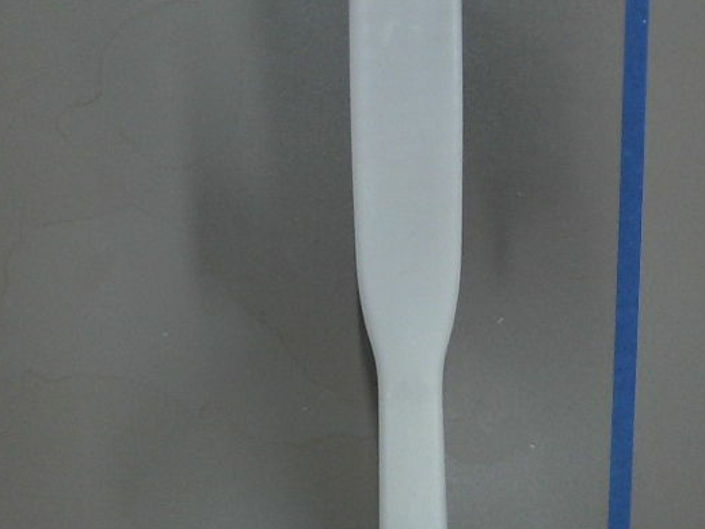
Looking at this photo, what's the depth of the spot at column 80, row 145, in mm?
~280 mm.

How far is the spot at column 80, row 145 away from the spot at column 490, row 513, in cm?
~24.7 cm.

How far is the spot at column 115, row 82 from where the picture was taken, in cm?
~27.7 cm.

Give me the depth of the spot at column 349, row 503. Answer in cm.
~28.7 cm.

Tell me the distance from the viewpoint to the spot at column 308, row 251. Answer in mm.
~279 mm.

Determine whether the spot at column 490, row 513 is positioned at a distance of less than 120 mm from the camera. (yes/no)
No.

